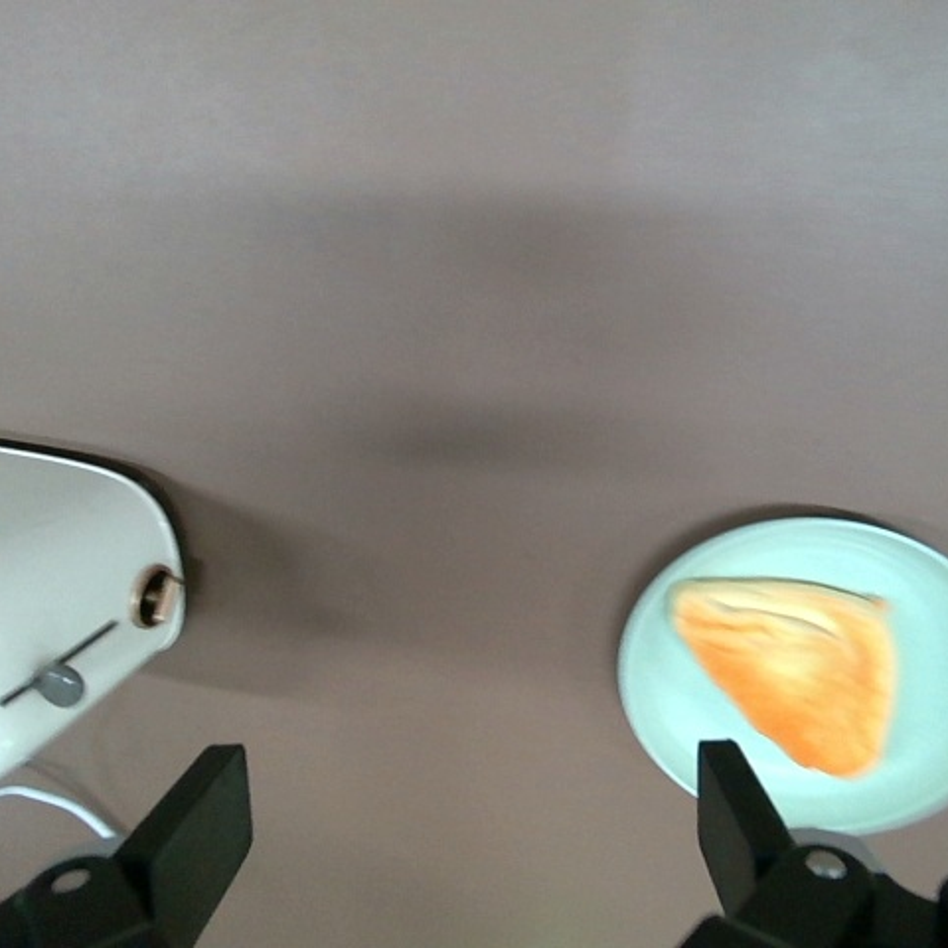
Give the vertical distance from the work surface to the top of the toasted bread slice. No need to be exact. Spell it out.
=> Five centimetres
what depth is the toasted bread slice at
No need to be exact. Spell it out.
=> Thirty-eight centimetres
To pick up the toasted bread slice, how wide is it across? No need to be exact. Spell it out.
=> Nine centimetres
